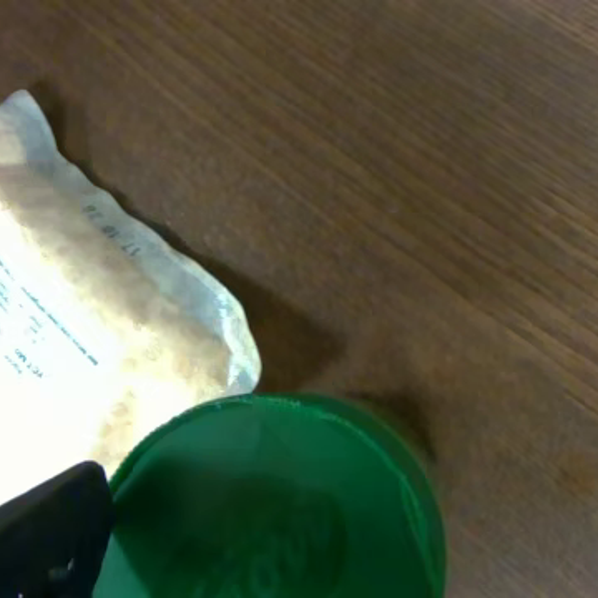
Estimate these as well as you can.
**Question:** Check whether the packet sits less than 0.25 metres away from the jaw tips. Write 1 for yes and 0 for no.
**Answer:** 1

